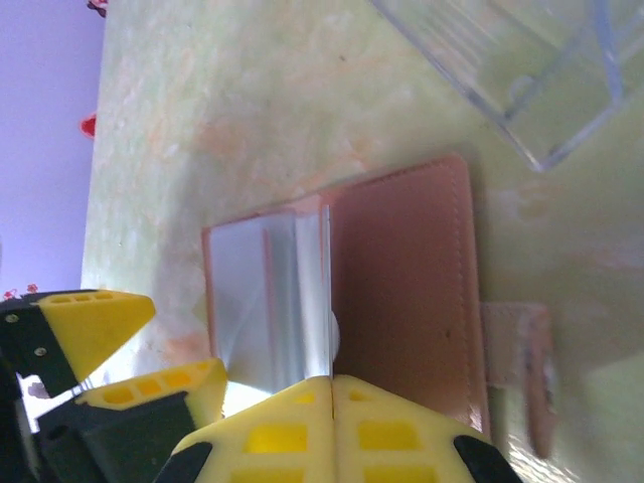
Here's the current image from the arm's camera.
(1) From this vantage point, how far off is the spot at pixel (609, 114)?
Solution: Approximately 8.7 cm.
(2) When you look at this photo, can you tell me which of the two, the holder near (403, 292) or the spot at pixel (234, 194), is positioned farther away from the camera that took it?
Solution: The spot at pixel (234, 194) is further.
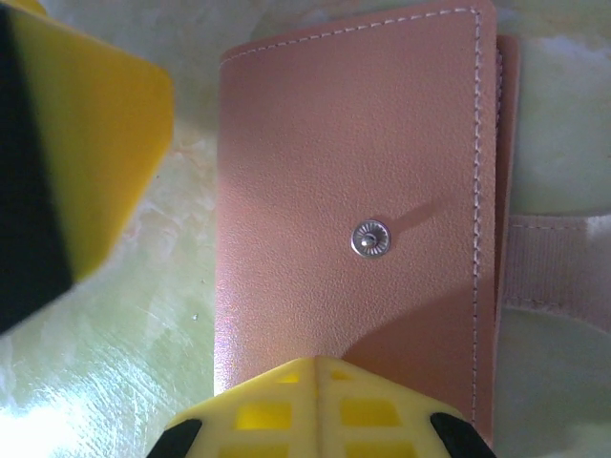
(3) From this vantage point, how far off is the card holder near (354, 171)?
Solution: Approximately 8.8 cm.
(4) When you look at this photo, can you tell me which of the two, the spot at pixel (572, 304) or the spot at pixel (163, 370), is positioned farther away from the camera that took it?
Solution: The spot at pixel (163, 370) is further.
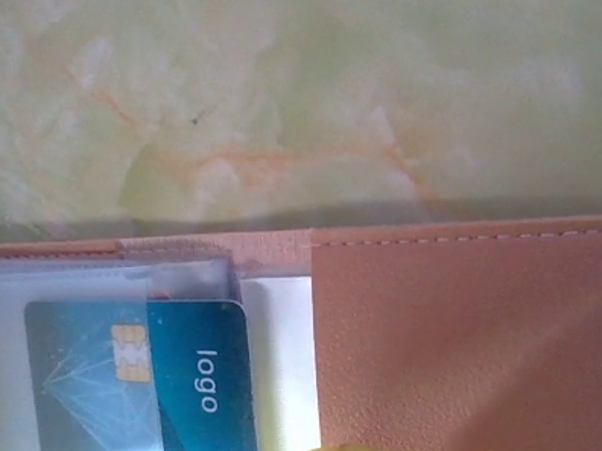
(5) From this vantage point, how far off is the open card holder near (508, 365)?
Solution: Approximately 9.1 cm.
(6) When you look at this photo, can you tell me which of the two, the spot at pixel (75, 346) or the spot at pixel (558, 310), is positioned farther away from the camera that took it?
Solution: The spot at pixel (75, 346) is further.
